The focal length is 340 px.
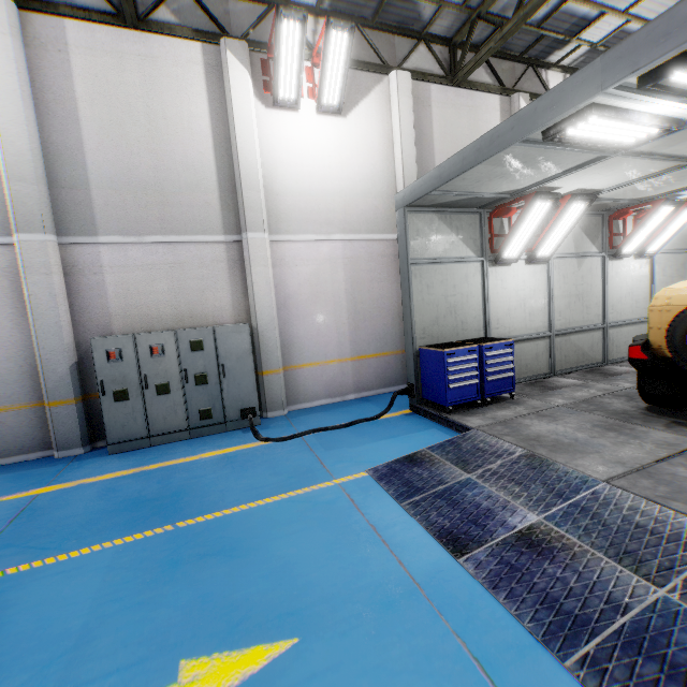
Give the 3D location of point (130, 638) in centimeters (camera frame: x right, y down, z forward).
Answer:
(-162, 224, 261)

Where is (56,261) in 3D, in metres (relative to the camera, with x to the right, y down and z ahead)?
(-5.27, -1.51, 6.31)

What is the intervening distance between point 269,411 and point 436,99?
30.0 feet

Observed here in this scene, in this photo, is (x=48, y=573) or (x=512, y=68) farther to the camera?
(x=512, y=68)

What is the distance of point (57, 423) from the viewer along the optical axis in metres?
6.42

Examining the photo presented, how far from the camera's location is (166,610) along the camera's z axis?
283cm

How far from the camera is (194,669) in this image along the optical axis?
2.33 metres

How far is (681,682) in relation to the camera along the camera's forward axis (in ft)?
6.45

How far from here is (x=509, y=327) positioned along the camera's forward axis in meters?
8.00

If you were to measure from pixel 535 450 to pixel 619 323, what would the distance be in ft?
23.2

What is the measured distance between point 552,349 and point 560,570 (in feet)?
22.4

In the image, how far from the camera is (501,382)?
22.6 feet

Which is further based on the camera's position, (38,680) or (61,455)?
(61,455)

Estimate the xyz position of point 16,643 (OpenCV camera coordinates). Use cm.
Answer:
(-252, 231, 265)

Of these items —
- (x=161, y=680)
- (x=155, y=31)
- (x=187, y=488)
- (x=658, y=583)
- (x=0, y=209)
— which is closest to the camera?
(x=161, y=680)

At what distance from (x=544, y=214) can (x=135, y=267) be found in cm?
829

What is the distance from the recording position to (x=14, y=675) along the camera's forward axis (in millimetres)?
2396

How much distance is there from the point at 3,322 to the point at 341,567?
23.9 feet

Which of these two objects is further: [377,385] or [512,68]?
[512,68]

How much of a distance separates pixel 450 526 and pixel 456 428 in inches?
108

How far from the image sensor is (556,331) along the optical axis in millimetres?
8562

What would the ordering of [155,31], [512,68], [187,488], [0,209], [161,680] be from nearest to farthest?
[161,680], [187,488], [0,209], [155,31], [512,68]

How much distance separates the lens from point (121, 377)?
6375 millimetres
